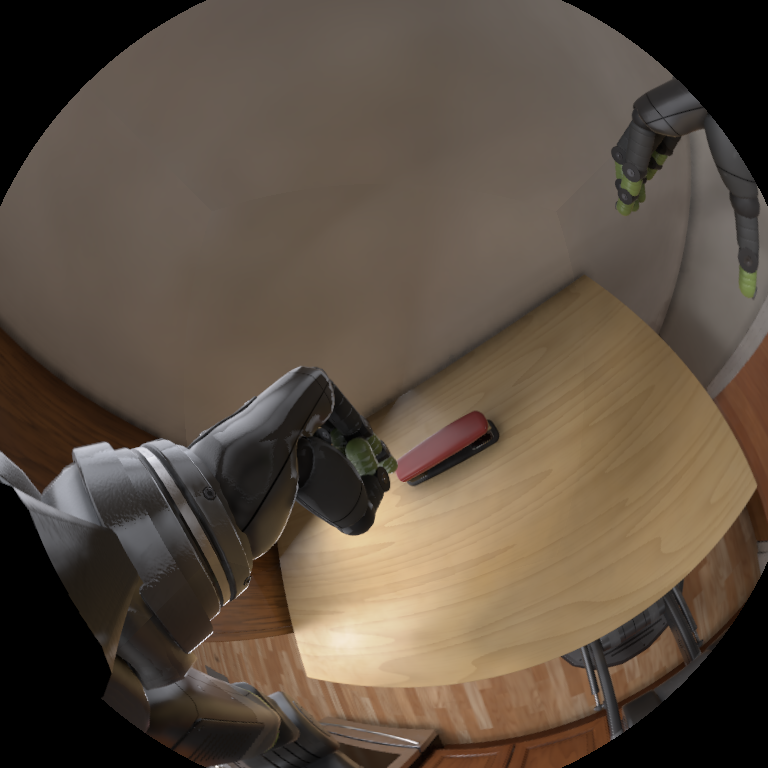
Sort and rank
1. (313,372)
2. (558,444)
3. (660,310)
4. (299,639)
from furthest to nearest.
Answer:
(660,310)
(299,639)
(558,444)
(313,372)

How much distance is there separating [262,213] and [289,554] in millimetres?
549

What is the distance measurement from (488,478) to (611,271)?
499 mm

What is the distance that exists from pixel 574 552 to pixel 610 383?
0.223 meters

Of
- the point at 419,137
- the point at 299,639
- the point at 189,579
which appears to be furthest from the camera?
the point at 299,639

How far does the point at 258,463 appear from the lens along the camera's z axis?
71mm

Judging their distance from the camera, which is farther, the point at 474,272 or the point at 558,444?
the point at 474,272

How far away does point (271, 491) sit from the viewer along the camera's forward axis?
2.71 inches

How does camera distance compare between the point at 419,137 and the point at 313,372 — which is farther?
the point at 419,137

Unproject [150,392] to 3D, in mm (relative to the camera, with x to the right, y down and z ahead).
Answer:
(-368, 13, 283)

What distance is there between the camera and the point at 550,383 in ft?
1.003

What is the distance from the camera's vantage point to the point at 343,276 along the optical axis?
0.266 meters

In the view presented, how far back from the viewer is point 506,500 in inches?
10.67

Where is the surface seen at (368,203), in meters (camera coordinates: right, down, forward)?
(-0.016, -0.181, 0.211)

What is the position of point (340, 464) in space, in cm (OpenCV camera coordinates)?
(-1.8, 3.3, 9.9)

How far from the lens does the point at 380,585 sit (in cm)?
29.2

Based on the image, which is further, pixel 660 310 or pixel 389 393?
pixel 660 310

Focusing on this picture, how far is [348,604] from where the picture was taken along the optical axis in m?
0.295

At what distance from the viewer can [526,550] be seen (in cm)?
22.5

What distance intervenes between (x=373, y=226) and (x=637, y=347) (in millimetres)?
397

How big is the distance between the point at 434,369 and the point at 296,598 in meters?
0.503

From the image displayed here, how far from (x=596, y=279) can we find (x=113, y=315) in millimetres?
799

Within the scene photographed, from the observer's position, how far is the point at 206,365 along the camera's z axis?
0.290 metres
